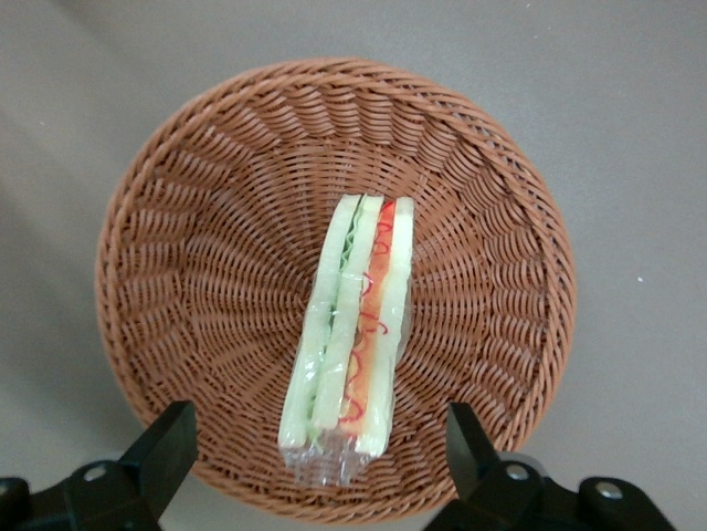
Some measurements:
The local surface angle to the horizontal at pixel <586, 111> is 0°.
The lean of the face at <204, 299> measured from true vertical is 86°.
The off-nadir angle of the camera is 12°.
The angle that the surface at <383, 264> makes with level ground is 41°.
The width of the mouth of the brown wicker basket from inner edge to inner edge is 10.7 inches.
